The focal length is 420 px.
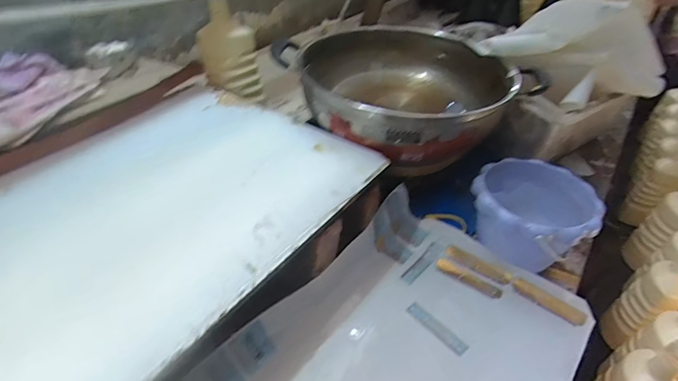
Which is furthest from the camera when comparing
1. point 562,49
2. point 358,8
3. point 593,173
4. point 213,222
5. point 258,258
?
point 358,8

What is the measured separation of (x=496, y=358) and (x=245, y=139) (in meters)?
0.422

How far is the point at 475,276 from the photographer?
573 millimetres

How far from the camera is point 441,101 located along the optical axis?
716 millimetres

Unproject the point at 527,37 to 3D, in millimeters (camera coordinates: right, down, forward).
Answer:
(308, -251, 690)

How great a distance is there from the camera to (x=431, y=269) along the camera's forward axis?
22.96 inches

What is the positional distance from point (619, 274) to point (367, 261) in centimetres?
74.5

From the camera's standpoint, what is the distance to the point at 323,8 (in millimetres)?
1308

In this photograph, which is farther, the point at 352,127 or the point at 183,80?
the point at 183,80

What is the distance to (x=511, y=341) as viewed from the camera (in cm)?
51.3

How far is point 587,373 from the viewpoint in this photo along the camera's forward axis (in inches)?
33.05

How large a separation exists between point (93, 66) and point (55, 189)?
328 mm

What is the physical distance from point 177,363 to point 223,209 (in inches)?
7.20

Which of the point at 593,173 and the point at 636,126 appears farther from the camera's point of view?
the point at 636,126

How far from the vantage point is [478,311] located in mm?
537

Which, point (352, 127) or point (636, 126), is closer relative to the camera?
point (352, 127)

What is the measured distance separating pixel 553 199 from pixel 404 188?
0.208 m

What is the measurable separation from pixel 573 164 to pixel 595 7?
11.75 inches

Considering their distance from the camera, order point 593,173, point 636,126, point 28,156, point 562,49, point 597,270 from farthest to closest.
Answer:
point 636,126 → point 597,270 → point 593,173 → point 562,49 → point 28,156

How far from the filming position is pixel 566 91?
0.661 metres

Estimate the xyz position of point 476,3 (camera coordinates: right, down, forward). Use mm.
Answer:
(368, -502, 1129)

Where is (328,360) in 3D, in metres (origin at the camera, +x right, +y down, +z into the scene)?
(-0.012, 0.191, 0.469)

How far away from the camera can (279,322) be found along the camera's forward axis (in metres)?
0.488
